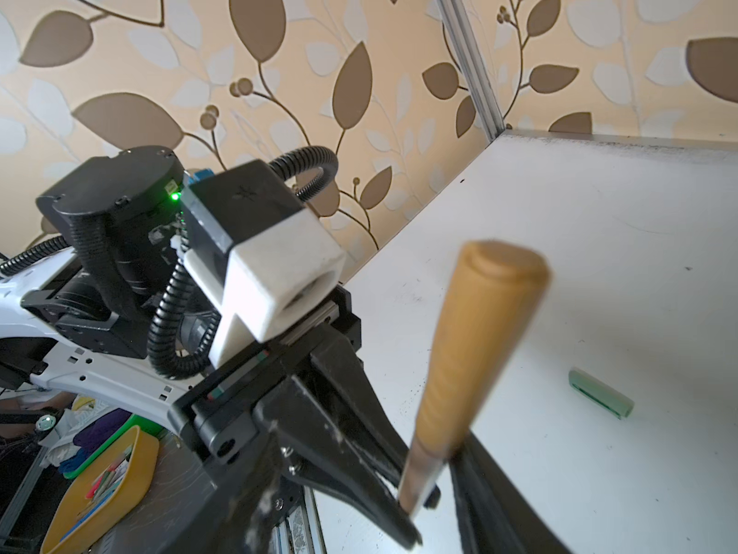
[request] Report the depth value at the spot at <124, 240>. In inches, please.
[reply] 5.7 in from the camera.
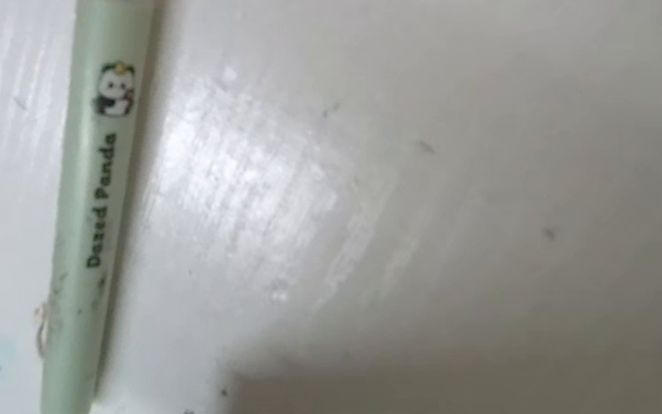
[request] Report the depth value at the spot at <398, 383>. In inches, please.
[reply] 3.8 in from the camera.
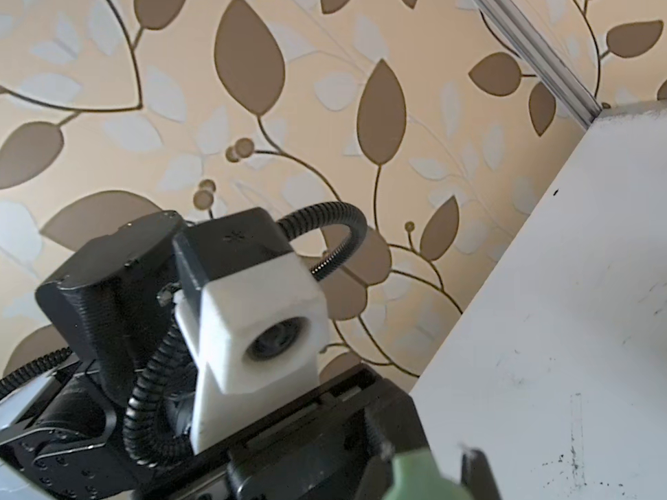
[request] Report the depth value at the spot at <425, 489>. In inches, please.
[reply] 2.8 in from the camera.
